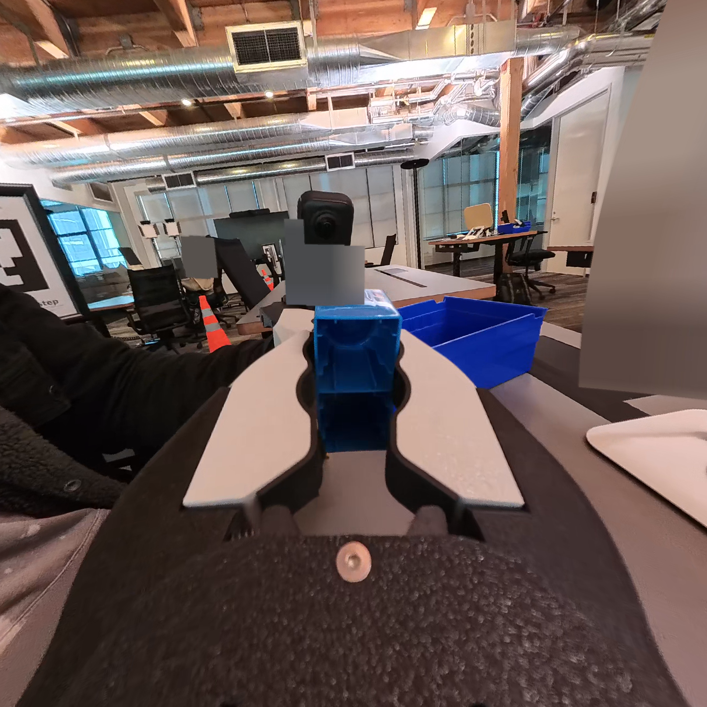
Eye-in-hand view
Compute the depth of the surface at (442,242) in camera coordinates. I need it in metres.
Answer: 3.630 metres.
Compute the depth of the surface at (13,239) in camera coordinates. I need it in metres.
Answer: 0.645 metres.
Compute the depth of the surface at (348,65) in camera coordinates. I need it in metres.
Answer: 3.007 metres.
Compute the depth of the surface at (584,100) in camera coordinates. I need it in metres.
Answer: 4.134 metres.
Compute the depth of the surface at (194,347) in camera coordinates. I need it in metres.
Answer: 3.656 metres.
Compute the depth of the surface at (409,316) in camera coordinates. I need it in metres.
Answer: 0.584 metres.
